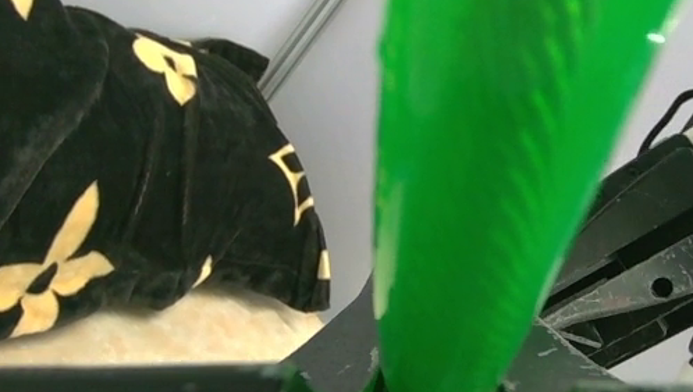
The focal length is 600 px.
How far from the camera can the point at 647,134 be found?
0.787m

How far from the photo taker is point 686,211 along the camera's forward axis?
0.724 ft

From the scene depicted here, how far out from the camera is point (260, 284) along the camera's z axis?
83.5 centimetres

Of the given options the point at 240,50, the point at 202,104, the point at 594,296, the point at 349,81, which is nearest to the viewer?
the point at 594,296

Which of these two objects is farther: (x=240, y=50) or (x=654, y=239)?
(x=240, y=50)

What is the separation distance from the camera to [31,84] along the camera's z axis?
508 millimetres

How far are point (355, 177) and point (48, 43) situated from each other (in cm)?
54.0

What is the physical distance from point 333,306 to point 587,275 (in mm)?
800

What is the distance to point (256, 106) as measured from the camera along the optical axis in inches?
32.62

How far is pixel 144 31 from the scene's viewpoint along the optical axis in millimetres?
777

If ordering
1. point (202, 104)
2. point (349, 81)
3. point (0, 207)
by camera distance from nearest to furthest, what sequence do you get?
point (0, 207)
point (202, 104)
point (349, 81)

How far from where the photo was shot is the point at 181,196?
2.111ft

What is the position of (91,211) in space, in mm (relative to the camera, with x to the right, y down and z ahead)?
(-213, 13, 547)

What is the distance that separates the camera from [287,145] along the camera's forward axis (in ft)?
2.776

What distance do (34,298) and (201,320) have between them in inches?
9.41

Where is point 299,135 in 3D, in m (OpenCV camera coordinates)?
(-0.076, -0.105, 1.060)

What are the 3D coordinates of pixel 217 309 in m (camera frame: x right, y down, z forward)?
(-0.158, 0.142, 0.794)

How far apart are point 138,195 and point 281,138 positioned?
289mm

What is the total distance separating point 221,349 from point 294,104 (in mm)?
483

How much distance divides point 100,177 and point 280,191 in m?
0.287

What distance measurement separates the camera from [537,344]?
3.36 inches

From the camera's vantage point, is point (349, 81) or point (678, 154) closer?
point (678, 154)

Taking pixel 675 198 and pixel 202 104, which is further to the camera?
pixel 202 104
